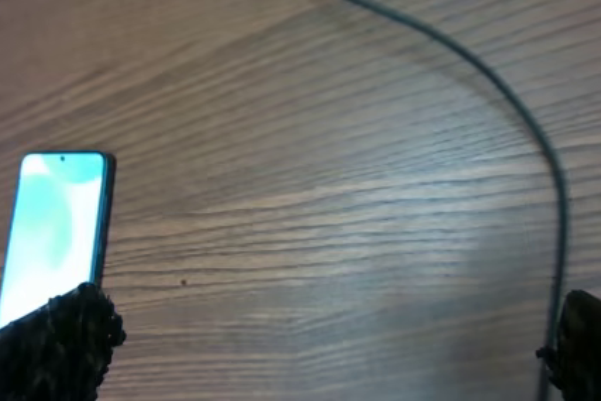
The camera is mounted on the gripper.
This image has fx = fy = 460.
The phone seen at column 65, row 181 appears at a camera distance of 31.5 cm.
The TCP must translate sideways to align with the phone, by 19.1 cm left.
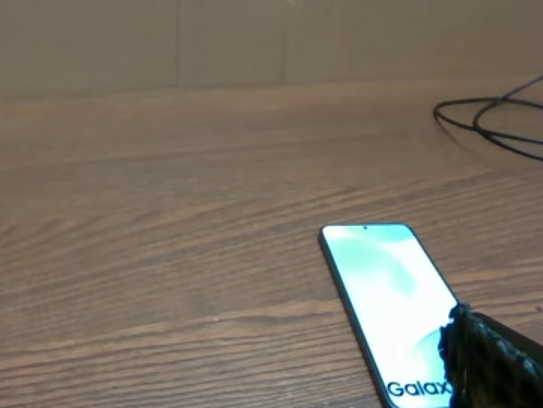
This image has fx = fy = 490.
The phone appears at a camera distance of 32.3 cm.
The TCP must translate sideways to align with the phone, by 11.7 cm right.
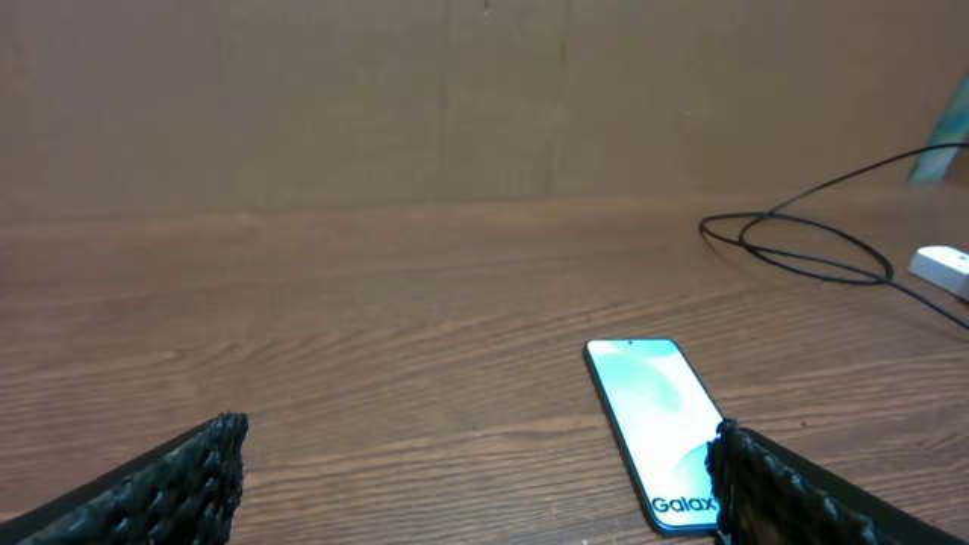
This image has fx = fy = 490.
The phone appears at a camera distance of 32.3 cm.
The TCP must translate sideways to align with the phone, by 11.7 cm right.
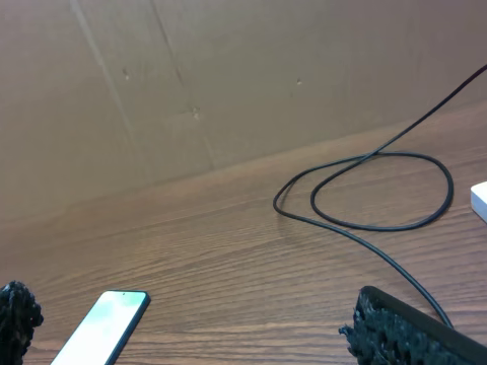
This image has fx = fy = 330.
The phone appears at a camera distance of 34.9 cm.
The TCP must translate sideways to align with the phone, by 10.8 cm left.
